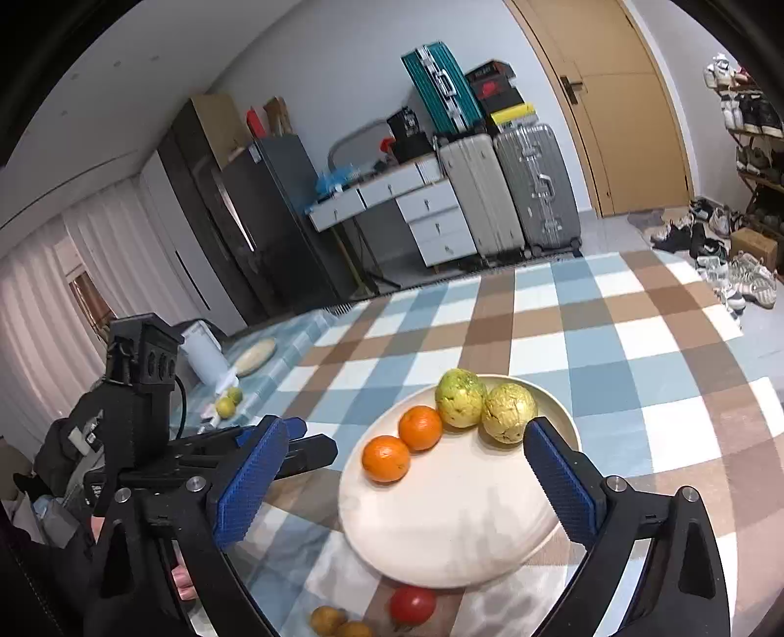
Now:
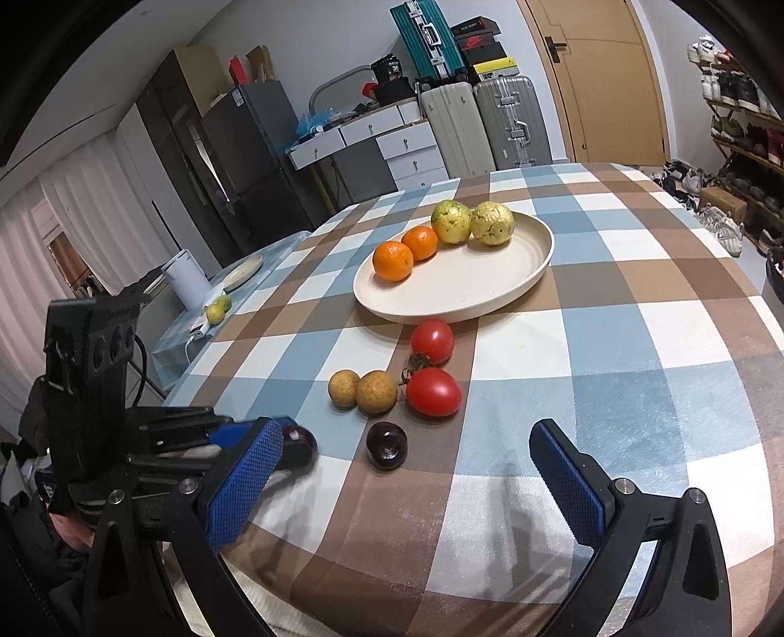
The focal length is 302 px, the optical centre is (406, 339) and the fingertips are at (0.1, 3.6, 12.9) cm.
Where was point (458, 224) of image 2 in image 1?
[466, 412]
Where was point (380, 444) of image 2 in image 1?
out of view
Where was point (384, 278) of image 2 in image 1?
[375, 479]
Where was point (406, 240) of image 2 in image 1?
[402, 429]
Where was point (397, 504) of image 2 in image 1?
out of view
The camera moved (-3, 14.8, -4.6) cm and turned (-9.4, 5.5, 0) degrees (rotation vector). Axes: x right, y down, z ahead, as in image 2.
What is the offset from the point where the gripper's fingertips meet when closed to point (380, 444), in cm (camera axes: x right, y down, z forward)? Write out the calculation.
Match in image 1: out of view, so can't triangulate
Depth by eye ≈ 16.4 cm
Right of the camera ≈ -1.5 cm
Down from the camera ≈ 6.0 cm
From the fingertips = (right, down, depth) − fingertips = (-1.5, 6.0, 16.4) − (0.1, 3.6, 12.9) = (-1.6, 2.4, 3.5) cm
Would the fingertips close on that exact spot? no
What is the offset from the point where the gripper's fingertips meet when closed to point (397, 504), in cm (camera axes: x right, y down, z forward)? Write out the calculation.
Match in image 1: out of view, so can't triangulate
Depth by eye ≈ 14.9 cm
Right of the camera ≈ -0.5 cm
Down from the camera ≈ 9.2 cm
From the fingertips = (right, down, depth) − fingertips = (-0.5, 9.2, 14.9) − (0.1, 3.6, 12.9) = (-0.6, 5.6, 2.0) cm
Would the fingertips close on that exact spot? no
